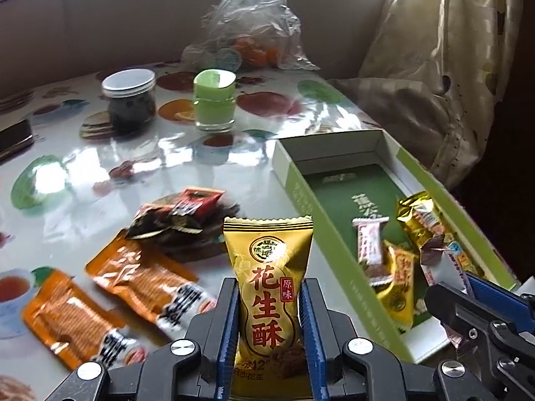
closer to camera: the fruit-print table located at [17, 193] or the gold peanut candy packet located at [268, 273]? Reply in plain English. Looking at the fruit-print table located at [17, 193] and the gold peanut candy packet located at [268, 273], what sits nearer the lens is the gold peanut candy packet.
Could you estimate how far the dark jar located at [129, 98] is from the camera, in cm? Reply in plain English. Along the camera's viewing axis, the dark jar located at [129, 98] is 33.9 cm out.
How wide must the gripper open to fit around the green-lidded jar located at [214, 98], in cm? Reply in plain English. For the green-lidded jar located at [214, 98], the width is 5.1 cm.
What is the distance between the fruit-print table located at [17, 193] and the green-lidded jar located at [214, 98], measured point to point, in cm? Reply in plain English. The distance separating the fruit-print table located at [17, 193] and the green-lidded jar located at [214, 98] is roughly 25.9 cm.
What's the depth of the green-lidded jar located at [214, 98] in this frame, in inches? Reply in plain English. Relative to the camera, the green-lidded jar located at [214, 98] sits at a depth of 13.6 in.
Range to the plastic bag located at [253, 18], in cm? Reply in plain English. The distance between the lens and the plastic bag located at [253, 18] is 44.7 cm.
